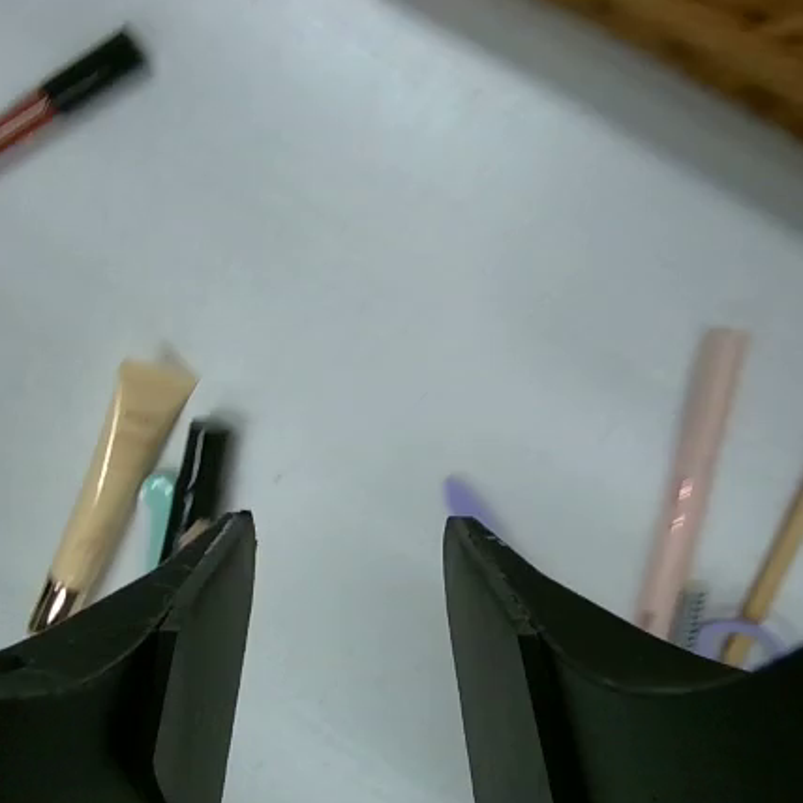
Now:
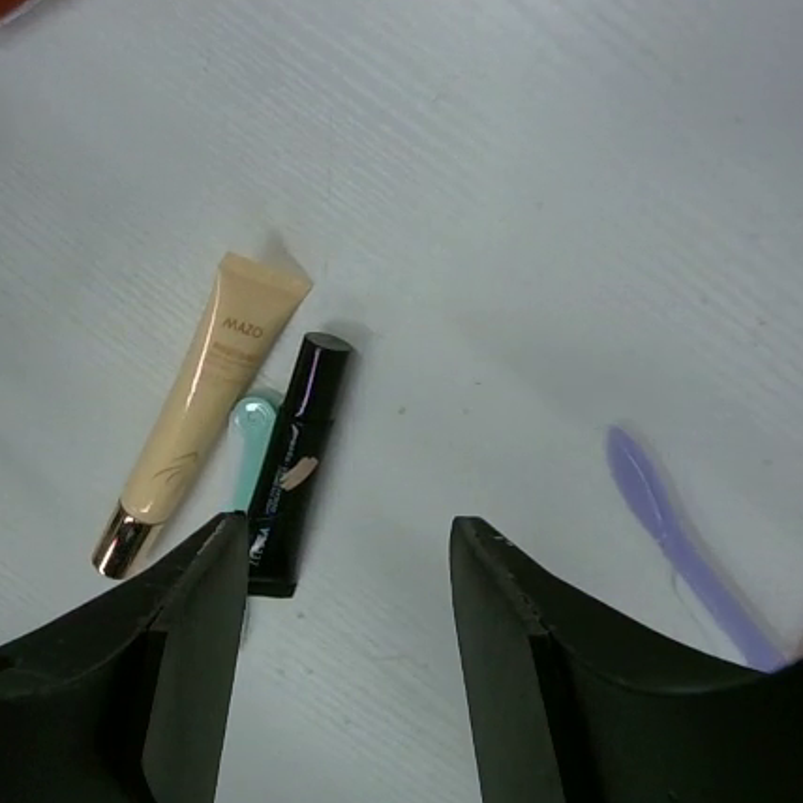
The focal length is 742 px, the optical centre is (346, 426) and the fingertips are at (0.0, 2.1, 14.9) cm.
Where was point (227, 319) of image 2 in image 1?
[129, 412]
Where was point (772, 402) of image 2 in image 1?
[565, 447]
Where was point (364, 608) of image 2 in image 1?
[266, 653]
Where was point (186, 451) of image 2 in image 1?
[102, 524]
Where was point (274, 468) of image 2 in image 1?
[174, 531]
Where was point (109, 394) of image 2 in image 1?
[39, 483]
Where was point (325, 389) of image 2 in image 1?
[210, 464]
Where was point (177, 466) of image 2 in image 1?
[95, 537]
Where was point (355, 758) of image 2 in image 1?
[274, 799]
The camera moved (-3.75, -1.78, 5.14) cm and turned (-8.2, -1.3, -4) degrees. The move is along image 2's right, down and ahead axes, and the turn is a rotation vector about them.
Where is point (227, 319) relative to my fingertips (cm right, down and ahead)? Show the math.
Same point in image 1: (129, 412)
Lens distortion: small
Corrected for the turn = (129, 412) rotated by (8.2, 1.3, 4) degrees = (149, 291)
Shift in x = 149 − 227 = -78 px
Pixels from centre = 149 − 346 = -197 px
Depth = (focal length × move right − pixels from centre × move ahead) / shift = (742 × (-3.75) − (-197) × 5.14) / (-78) = (-2782.5 − (-1012.58)) / (-78) = -1769.92 / (-78) = 22.7 cm
Right of the camera = (x − centre x) × depth / focal length = (227 − 346) × 22.7 / 742 = -3.6 cm
Down from the camera = (y − centre y) × depth / focal length = (319 − 426) × 22.7 / 742 = -3.3 cm
Offset = (right, down, depth) − fingertips = (-3.6, -3.3, 22.7) − (0.0, 2.1, 14.9) = (-3.6, -5.4, 7.8) cm
Is that point where the fingertips would close? no
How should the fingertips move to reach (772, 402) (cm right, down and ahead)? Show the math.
Same point in image 1: (565, 447)
Lens distortion: small
Corrected for the turn = (565, 447) rotated by (8.2, 1.3, 4) degrees = (586, 356)
Shift in x = 586 − 772 = -186 px
Pixels from centre = 586 − 346 = 240 px
Depth = (focal length × move right − pixels from centre × move ahead) / shift = (742 × (-3.75) − 240 × 5.14) / (-186) = (-2782.5 − 1233.6) / (-186) = -4016.1 / (-186) = 21.6 cm
Right of the camera = (x − centre x) × depth / focal length = (772 − 346) × 21.6 / 742 = 12.4 cm
Down from the camera = (y − centre y) × depth / focal length = (402 − 426) × 21.6 / 742 = -0.7 cm
Offset = (right, down, depth) − fingertips = (12.4, -0.7, 21.6) − (0.0, 2.1, 14.9) = (12.4, -2.8, 6.7) cm
Is that point where the fingertips would close? no
